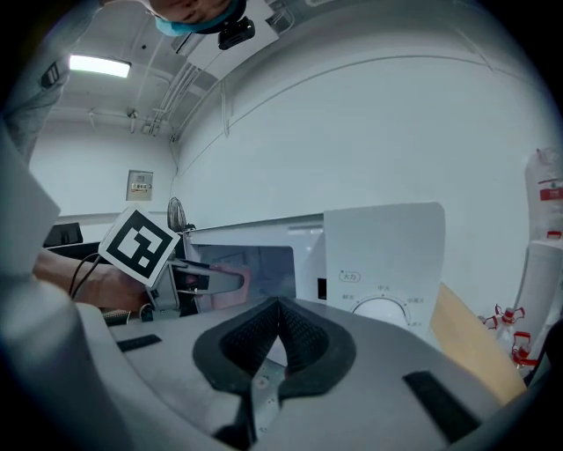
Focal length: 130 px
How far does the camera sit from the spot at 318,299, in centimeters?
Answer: 12.9 cm
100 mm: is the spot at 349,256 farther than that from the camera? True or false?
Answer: false
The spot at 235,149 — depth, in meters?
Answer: 1.119 m
